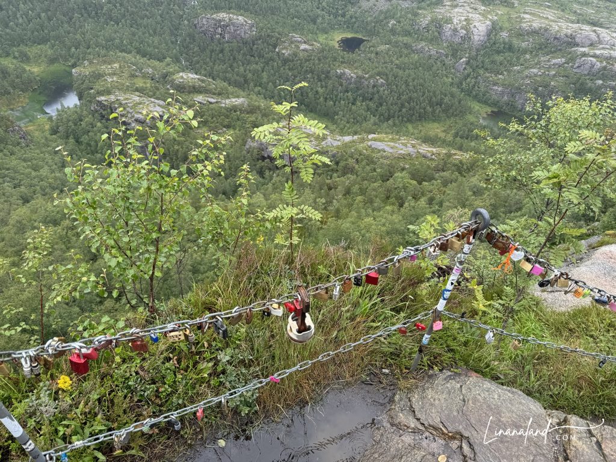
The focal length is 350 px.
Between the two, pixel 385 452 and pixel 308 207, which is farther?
pixel 308 207

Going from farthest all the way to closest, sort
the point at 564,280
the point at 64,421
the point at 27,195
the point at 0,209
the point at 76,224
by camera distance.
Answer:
the point at 27,195
the point at 0,209
the point at 76,224
the point at 564,280
the point at 64,421

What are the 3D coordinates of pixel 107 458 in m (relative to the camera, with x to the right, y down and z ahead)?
(-1.69, 1.92, 2.92)

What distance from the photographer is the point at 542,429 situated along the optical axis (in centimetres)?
332

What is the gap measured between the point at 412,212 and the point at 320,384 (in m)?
39.3

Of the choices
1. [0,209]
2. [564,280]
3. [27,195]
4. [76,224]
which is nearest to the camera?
[564,280]

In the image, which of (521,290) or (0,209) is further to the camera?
(0,209)

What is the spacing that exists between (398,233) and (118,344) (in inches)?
1157

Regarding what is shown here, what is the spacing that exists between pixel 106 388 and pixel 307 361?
1.91 meters

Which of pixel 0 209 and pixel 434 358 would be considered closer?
pixel 434 358

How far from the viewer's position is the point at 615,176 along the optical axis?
6.79 m

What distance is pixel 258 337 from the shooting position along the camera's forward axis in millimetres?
3822

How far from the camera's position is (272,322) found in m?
3.97

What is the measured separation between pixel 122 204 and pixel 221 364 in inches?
91.7

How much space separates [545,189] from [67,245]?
5498 centimetres

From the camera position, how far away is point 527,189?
9867 millimetres

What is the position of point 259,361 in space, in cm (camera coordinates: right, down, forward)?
(-52, 140, 370)

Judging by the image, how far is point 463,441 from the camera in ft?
10.5

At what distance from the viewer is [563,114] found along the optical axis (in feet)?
33.2

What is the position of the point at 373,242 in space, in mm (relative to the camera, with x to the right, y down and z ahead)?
(1091, 194, 5742)

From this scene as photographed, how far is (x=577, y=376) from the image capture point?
4133 millimetres

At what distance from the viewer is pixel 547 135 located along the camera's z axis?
36.8 ft

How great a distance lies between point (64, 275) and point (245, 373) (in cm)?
313
